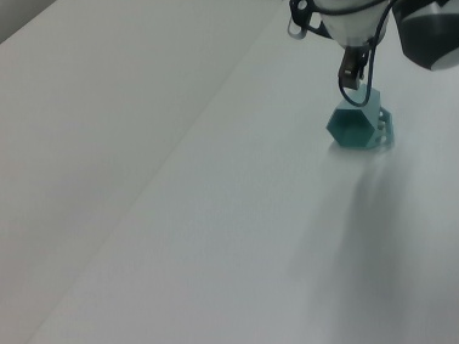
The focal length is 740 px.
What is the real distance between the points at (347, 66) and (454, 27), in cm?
25.6
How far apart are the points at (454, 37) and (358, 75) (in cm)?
29.5
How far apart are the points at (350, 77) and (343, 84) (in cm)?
4.9
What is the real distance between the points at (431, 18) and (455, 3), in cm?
3.1
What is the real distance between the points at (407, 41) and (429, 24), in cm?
3.7
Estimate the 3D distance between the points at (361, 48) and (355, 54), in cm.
3.1
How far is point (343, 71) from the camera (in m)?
1.041
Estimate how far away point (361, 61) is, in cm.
107.3
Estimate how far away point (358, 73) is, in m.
1.087
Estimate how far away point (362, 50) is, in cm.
101.4
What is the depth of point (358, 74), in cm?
108.8
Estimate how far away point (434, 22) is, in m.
0.809
